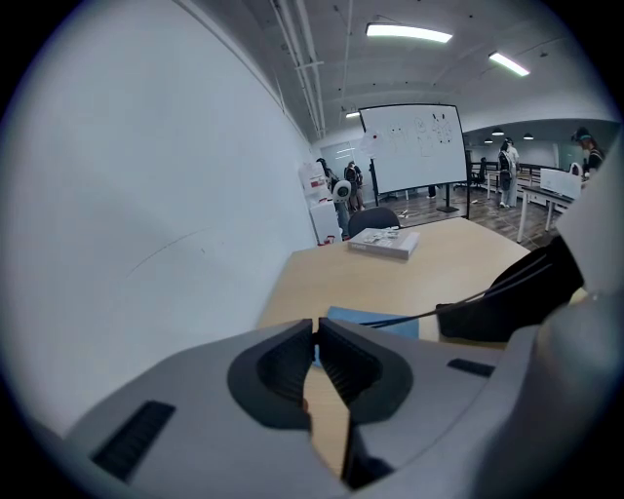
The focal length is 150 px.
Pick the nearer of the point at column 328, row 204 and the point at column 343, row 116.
The point at column 328, row 204
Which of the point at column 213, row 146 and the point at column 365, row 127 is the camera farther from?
The point at column 365, row 127
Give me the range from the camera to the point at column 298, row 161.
169.5 cm
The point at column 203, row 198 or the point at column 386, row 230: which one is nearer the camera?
The point at column 203, row 198
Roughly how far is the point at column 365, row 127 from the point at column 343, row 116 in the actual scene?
331.5 cm
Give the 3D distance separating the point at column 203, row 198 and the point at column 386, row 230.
69.8 cm
